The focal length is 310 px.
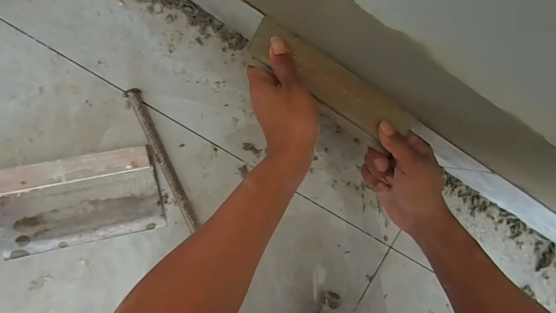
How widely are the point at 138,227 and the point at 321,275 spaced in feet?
0.888

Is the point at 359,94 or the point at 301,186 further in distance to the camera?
the point at 301,186

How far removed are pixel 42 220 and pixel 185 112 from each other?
22.6 centimetres

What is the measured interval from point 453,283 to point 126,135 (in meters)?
0.425

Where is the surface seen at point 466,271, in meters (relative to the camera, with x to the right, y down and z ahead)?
(0.189, 0.115, 0.303)

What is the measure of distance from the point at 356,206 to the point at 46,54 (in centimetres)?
46.2

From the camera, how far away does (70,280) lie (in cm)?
40.6

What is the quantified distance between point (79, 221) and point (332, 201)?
344 mm

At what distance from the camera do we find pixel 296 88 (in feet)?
0.949

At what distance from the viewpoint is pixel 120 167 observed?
39.5 cm

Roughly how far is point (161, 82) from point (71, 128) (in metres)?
0.128

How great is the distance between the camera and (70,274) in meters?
0.406

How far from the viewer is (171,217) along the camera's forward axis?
1.382ft

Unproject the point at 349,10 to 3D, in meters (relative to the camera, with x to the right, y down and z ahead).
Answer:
(0.055, -0.111, 0.235)

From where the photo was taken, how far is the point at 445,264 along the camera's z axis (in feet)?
1.048

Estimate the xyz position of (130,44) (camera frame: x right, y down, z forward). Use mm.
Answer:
(-192, -145, 407)

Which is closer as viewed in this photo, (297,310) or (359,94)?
(359,94)

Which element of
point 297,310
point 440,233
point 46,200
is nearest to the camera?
point 440,233

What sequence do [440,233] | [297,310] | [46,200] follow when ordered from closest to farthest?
[440,233], [46,200], [297,310]

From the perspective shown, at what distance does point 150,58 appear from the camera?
410 millimetres

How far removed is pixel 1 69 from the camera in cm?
38.1

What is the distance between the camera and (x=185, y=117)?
1.372 feet
